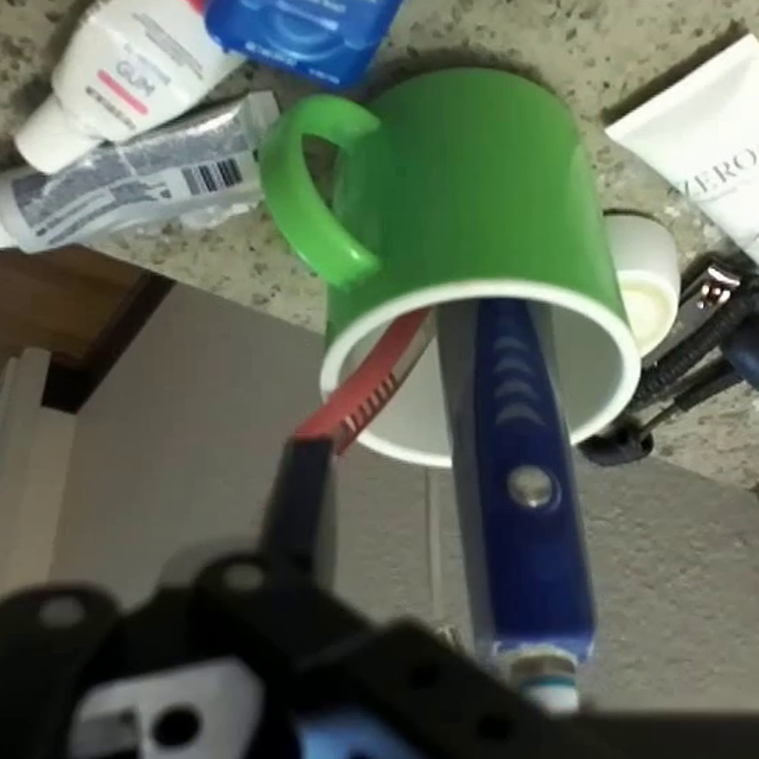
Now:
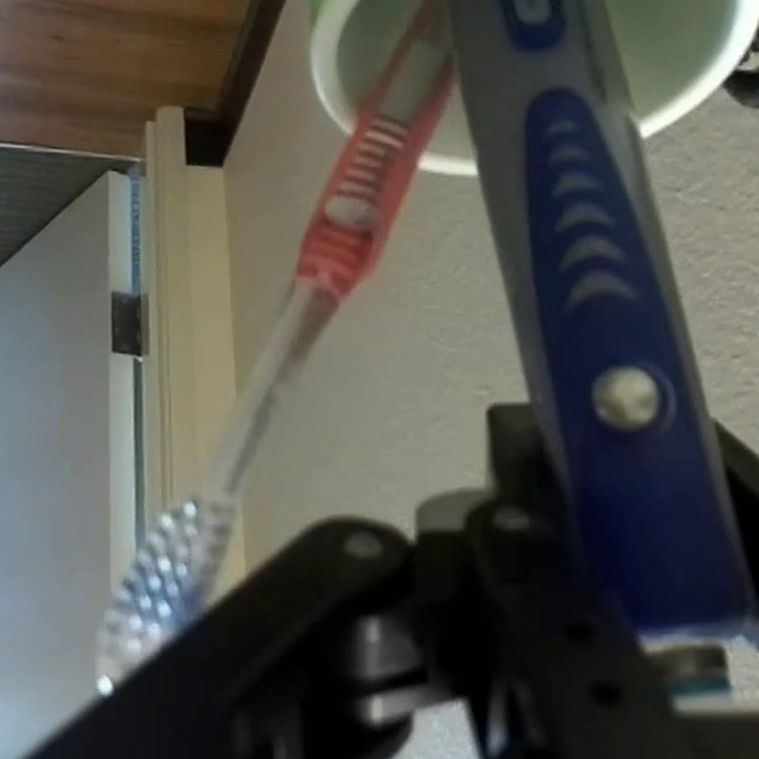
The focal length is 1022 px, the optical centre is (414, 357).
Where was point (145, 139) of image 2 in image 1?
[4, 374]
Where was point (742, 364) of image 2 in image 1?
hidden
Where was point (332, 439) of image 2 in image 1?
hidden
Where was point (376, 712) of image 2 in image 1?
on the gripper
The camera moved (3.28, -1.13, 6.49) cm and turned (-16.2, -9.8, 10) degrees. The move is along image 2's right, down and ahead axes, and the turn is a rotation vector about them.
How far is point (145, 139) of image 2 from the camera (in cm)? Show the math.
Same point in image 1: (4, 374)
Lens distortion: small
Corrected for the turn = (4, 374) rotated by (16.2, 9.8, -10) degrees = (172, 142)
Parallax in x = 172 - 145 = 27 px
Pixels from centre = 172 - 414 = -242 px
Depth = (focal length × move right - pixels from centre × move ahead) / parallax = (1022 × 3.28 - (-242) × 6.49) / 27 = (3352.16 - (-1570.58)) / 27 = 4922.74 / 27 = 182.3 cm
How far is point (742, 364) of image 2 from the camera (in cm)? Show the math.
Same point in image 1: hidden, so can't triangulate
Estimated depth ≈ 47.6 cm
